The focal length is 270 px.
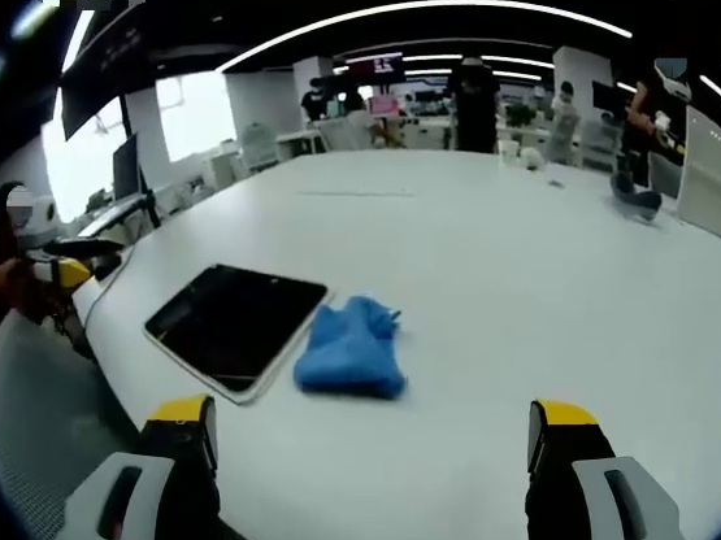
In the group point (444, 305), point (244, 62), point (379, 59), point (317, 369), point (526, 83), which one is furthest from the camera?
point (244, 62)

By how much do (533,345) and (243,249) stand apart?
1.416 feet

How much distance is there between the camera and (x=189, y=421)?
0.075 meters

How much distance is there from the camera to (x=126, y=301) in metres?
0.350

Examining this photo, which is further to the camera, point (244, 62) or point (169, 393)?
point (244, 62)

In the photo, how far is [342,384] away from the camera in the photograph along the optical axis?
0.616 feet

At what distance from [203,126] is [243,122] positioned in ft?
3.144

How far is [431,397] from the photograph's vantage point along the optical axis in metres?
0.182

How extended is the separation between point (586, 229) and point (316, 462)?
0.531 meters

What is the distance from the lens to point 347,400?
18.9 centimetres

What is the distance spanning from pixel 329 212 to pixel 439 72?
19.259ft

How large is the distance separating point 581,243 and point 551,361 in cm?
26.6

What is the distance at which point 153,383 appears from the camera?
207 mm

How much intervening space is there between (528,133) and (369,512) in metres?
3.029

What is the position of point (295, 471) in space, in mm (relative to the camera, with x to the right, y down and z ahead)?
(-43, 134, 142)

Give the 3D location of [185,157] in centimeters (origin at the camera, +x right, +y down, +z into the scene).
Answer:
(-327.0, -213.9, 406.1)

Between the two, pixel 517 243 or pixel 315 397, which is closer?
pixel 315 397

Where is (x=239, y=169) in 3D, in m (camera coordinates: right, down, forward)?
(-1.956, -1.653, 3.947)

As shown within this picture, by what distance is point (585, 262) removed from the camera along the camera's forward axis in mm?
289

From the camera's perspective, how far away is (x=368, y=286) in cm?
30.6

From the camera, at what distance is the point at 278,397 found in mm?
196

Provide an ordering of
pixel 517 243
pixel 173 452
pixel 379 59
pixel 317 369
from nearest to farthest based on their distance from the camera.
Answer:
pixel 173 452
pixel 317 369
pixel 517 243
pixel 379 59

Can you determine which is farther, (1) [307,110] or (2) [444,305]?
(1) [307,110]
